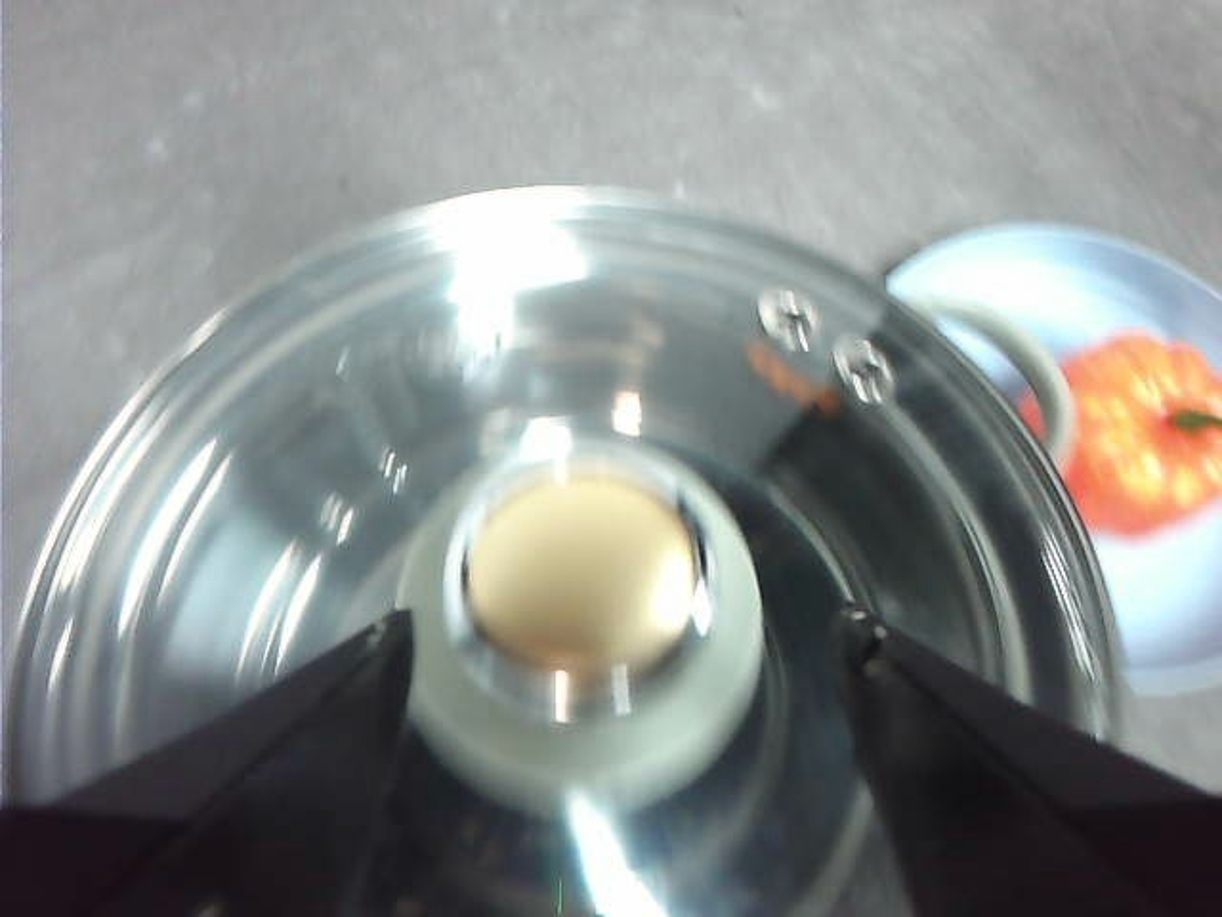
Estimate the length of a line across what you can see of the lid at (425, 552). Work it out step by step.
Real size ≈ 24.2 cm
Edge pixels: (44, 552), (1089, 552)
Apparent size = 1089 - 44 = 1045 px
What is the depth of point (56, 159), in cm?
40.3
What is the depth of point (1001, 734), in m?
0.074
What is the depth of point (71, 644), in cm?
19.6
